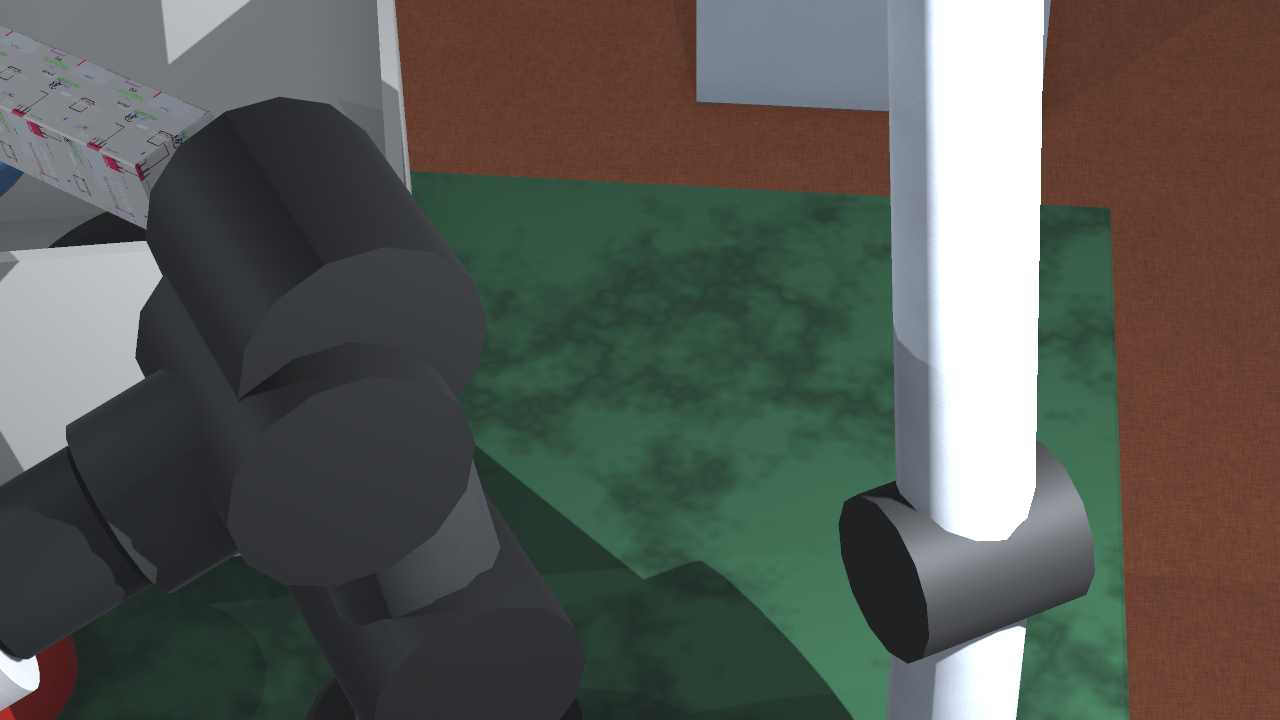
From where this photo was taken, how far away is the point at (72, 415), in mm?
Answer:
approx. 1111 mm
the depth at the point at (1220, 226), in mm?
Answer:
approx. 2671 mm
Which lies at a shorter distance from the camera: the point at (954, 238) or the point at (881, 228)?
Answer:
the point at (954, 238)
Now find how far the point at (881, 228) is from the point at (343, 250). [mm]
Answer:
approx. 557 mm
What distance is the point at (182, 473) from the camera at, in mm?
Answer:
approx. 855 mm
